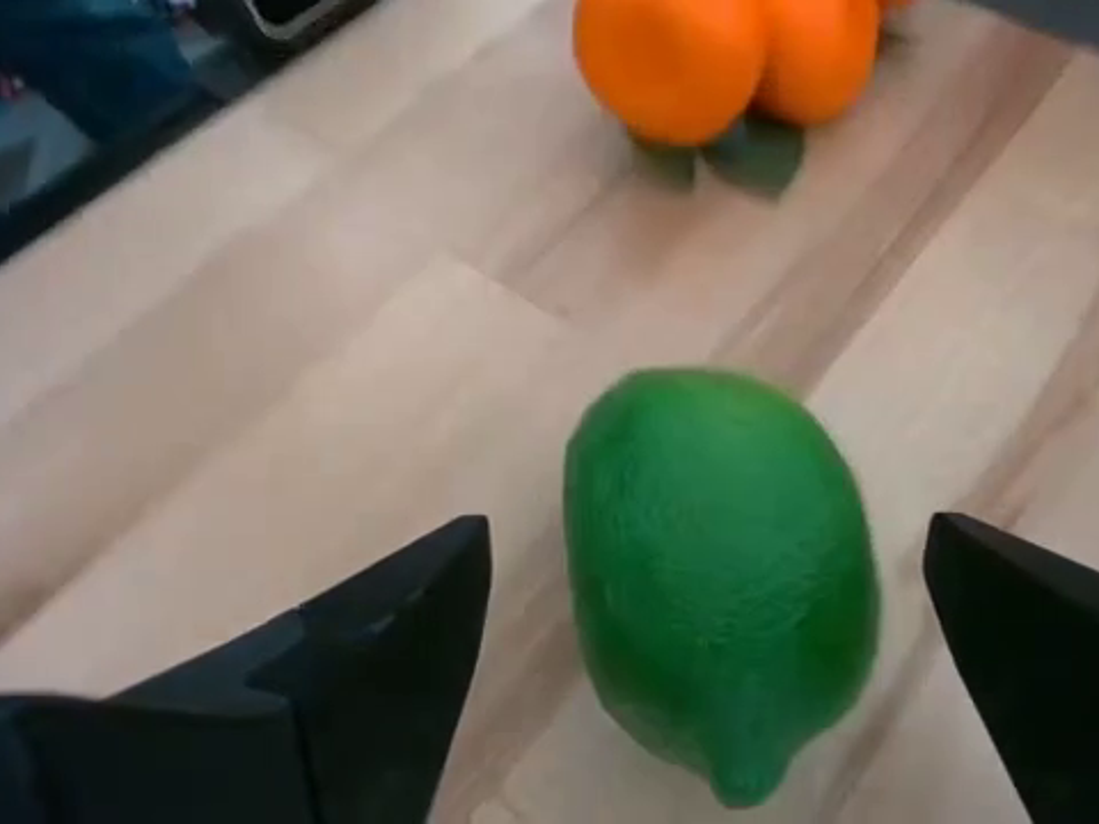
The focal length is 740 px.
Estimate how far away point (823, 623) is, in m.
0.097
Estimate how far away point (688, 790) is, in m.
0.124
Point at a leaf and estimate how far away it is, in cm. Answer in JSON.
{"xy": [756, 156], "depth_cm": 19.0}
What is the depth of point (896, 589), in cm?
13.8
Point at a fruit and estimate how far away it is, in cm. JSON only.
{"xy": [726, 598], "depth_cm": 9.6}
